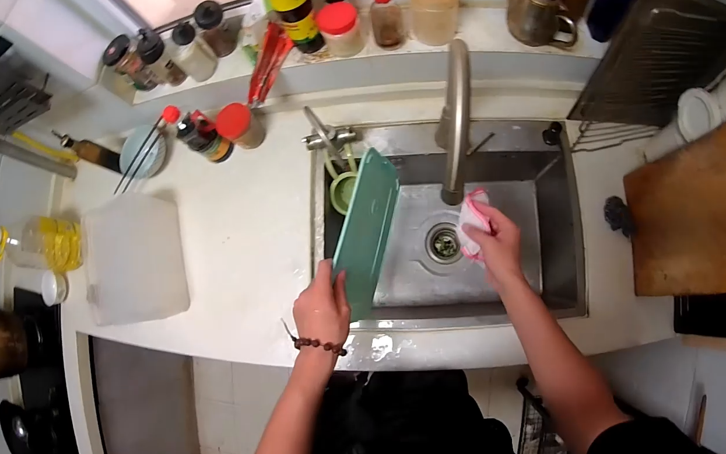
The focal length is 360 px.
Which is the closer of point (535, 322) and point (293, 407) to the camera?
point (293, 407)

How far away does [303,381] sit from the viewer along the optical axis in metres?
0.432

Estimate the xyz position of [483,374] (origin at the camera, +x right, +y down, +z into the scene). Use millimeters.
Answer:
(508, 622, 1360)

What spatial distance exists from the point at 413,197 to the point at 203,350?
0.648m

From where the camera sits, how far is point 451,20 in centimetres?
56.7

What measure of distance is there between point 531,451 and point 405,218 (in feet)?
3.814

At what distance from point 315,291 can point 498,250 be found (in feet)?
0.894

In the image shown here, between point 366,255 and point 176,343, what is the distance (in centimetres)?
51.6

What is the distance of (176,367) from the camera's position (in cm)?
146.7

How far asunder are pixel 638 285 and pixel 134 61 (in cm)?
121.2

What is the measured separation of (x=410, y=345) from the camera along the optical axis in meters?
0.698

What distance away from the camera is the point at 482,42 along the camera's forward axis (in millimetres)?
618

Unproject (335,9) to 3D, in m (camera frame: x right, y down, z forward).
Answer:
(-0.049, -0.383, 0.549)

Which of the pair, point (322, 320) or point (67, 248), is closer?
point (322, 320)

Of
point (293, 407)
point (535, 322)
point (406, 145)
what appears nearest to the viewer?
point (293, 407)

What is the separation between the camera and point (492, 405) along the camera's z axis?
130.1cm

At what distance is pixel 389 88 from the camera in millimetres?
728

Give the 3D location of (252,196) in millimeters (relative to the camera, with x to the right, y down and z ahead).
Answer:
(-251, -69, 791)

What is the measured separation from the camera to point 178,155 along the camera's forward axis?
0.858 meters

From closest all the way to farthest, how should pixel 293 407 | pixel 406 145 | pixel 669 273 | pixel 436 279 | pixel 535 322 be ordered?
pixel 293 407 → pixel 535 322 → pixel 669 273 → pixel 406 145 → pixel 436 279

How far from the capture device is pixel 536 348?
1.446ft

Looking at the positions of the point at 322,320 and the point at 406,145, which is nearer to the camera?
the point at 322,320

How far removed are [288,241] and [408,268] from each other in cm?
35.6
